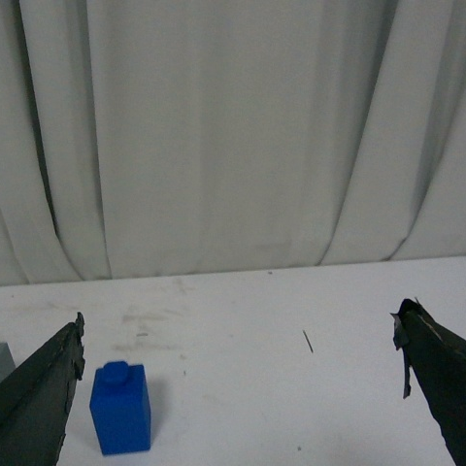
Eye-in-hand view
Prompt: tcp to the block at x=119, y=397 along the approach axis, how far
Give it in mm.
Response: 138 millimeters

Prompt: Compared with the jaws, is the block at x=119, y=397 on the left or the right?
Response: left

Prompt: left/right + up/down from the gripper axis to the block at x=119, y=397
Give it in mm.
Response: 70 millimeters left, 211 millimeters down

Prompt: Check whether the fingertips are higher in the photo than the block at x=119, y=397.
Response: yes

